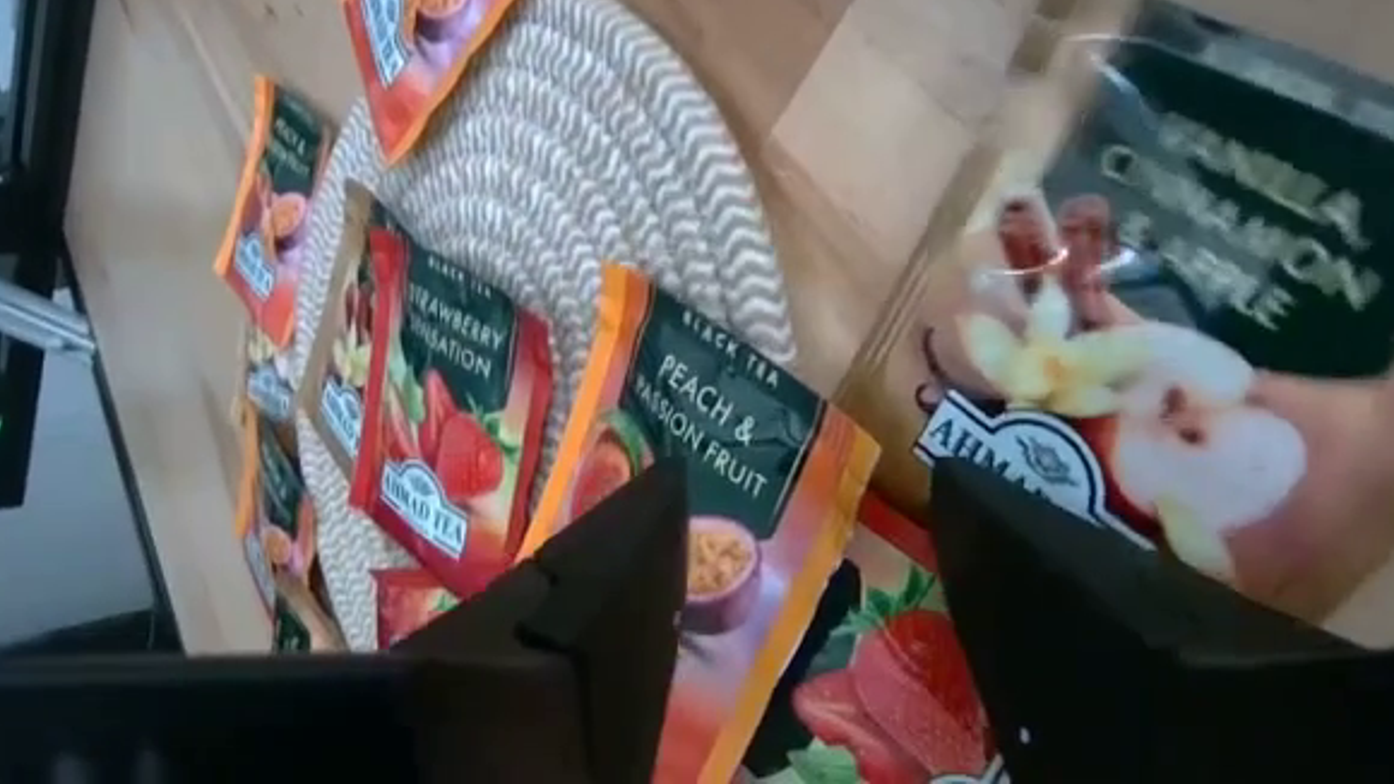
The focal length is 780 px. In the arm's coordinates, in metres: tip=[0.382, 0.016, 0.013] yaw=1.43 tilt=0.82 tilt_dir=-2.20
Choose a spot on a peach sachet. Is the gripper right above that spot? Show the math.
Peach sachet: at (724, 460)
Going straight down, the gripper lands at: (833, 483)
Gap right in the picture: about -0.019 m
Gap up in the picture: about 0.001 m
Picture right, in the arm's axes = (cos(yaw), sin(yaw)) = (cos(1.43), sin(1.43)) = (0.140, 0.990)
Picture up, in the arm's axes = (-sin(yaw), cos(yaw)) = (-0.990, 0.140)
Move = gap right * picture right + gap up * picture up = -0.019 * (0.140, 0.990) + 0.001 * (-0.990, 0.140) = (-0.004, -0.019) m
Target = tip + move = (0.382, 0.016) + (-0.004, -0.019) = (0.378, -0.003) m
Distance to move = sqrt((-0.004)^2 + (-0.019)^2) = 0.019 m
Lined up (within 0.02 m)? 0.019 < 0.02, so yes
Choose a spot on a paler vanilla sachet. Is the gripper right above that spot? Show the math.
Paler vanilla sachet: at (1169, 376)
Going straight down, the gripper lands at: (833, 483)
Gap right in the picture: about 0.041 m
Gap up in the picture: about 0.016 m
Picture right, in the arm's axes = (cos(yaw), sin(yaw)) = (cos(1.43), sin(1.43)) = (0.140, 0.990)
Picture up, in the arm's axes = (-sin(yaw), cos(yaw)) = (-0.990, 0.140)
Move = gap right * picture right + gap up * picture up = 0.041 * (0.140, 0.990) + 0.016 * (-0.990, 0.140) = (-0.010, 0.043) m
Target = tip + move = (0.382, 0.016) + (-0.010, 0.043) = (0.372, 0.059) m
Distance to move = sqrt((-0.010)^2 + 0.043^2) = 0.044 m
Lined up (within 0.02 m)? 0.044 >= 0.02, so no
